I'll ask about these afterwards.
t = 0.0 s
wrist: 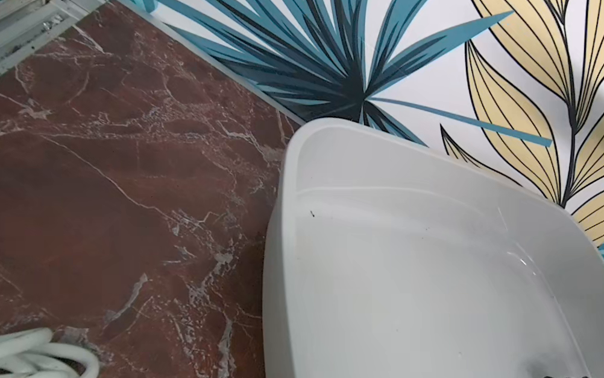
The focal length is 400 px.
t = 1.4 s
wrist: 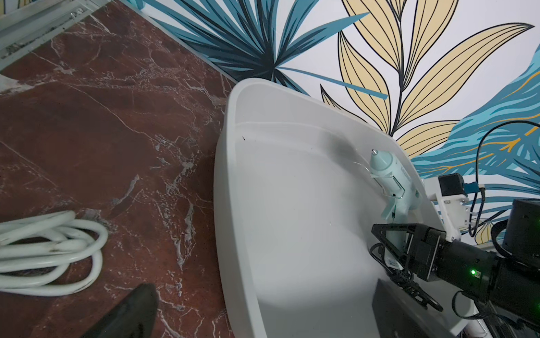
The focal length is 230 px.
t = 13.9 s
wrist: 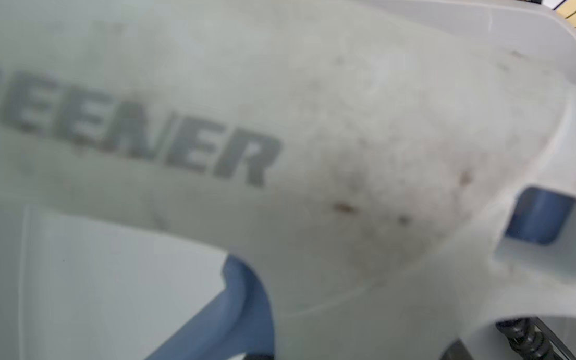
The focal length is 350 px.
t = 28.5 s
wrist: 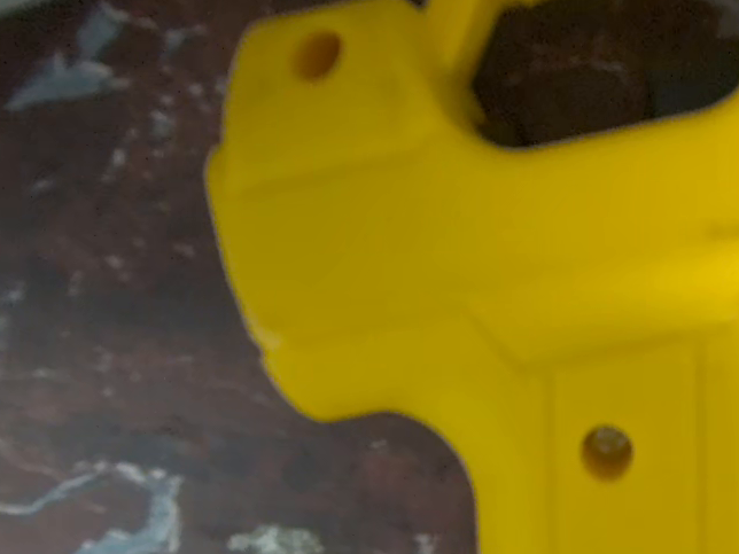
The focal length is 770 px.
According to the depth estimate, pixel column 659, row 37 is 8.4 cm from the camera.
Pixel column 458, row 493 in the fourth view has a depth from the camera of 9.4 cm.
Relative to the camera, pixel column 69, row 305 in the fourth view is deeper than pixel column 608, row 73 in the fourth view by 2.4 cm.
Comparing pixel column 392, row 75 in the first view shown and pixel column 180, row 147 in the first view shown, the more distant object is pixel column 392, row 75 in the first view shown.
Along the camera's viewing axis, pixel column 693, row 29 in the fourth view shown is 8.2 cm out.
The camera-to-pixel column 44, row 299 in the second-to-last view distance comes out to 25.3 cm.
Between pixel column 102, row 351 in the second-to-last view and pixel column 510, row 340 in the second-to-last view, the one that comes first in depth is pixel column 102, row 351 in the second-to-last view.
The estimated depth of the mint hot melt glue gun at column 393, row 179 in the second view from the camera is 40.1 cm.
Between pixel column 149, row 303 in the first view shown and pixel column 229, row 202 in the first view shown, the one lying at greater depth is pixel column 229, row 202 in the first view shown.
